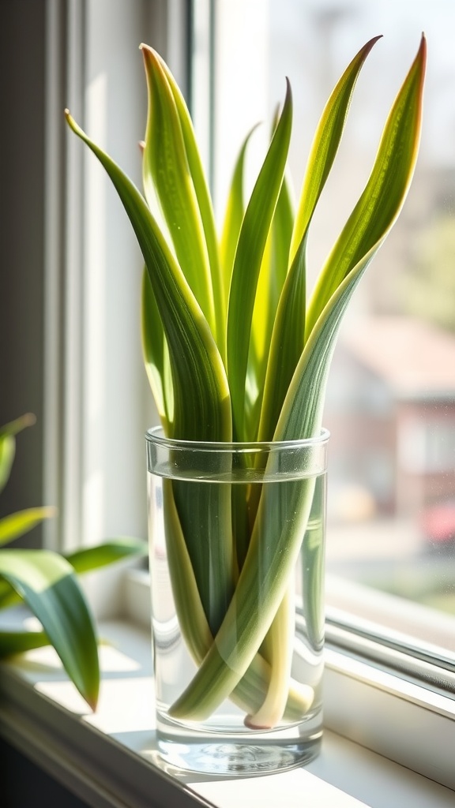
The camera is separated from the variegated green leaf @ (188, 392) by 0.528 meters.
Measured from the camera, the clear drinking glass is 0.519 meters away.
Comparing how far the glass rim and the surface at (133, 660) are from the camera, the nearer is the glass rim.
The camera is separated from the glass base by 0.526 meters.
Between the glass rim @ (234, 445) and the glass base @ (236, 752), the distance is 0.130 meters.
The camera's distance to the surface at (201, 453) comes out to 0.521 meters.
